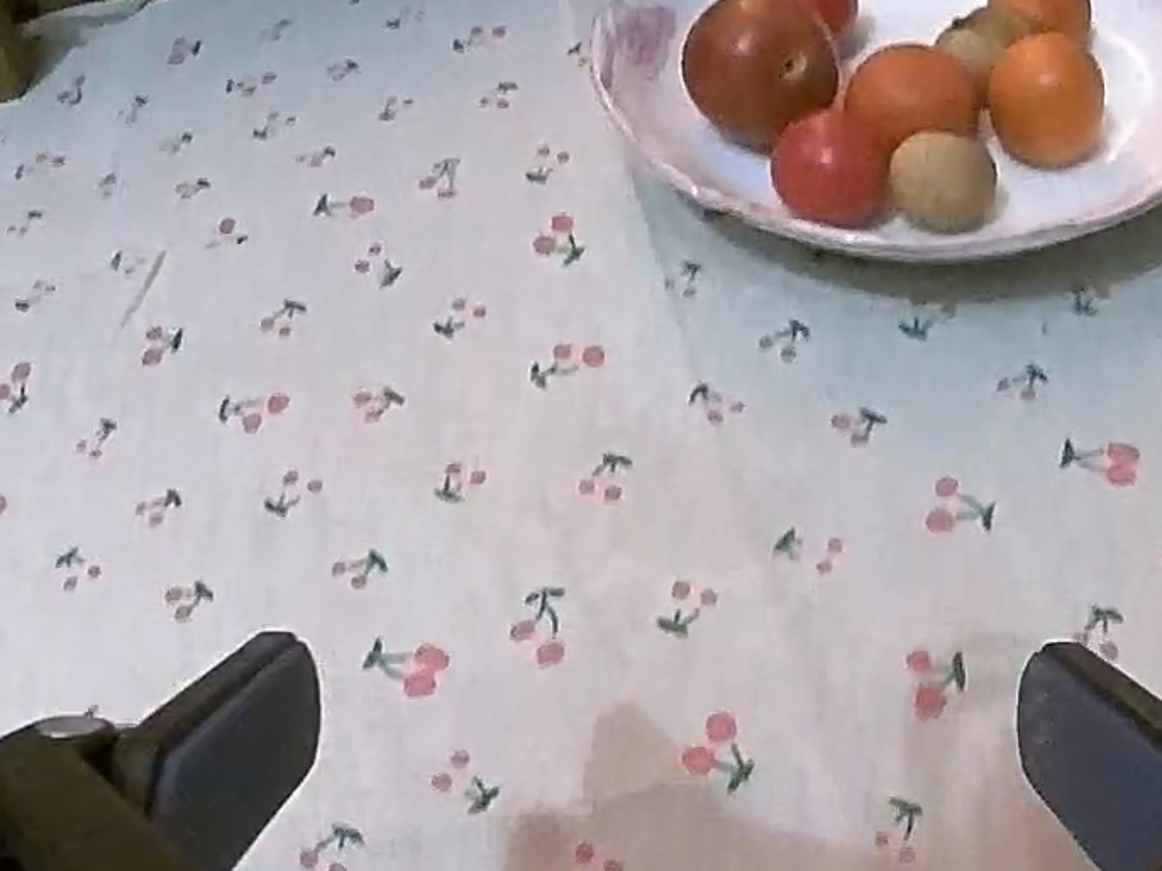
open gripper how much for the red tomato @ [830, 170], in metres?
0.029 metres
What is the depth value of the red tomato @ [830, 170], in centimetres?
29.7 centimetres
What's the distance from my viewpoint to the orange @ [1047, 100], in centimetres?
30.5 centimetres
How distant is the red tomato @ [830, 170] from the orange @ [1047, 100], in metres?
0.061 metres
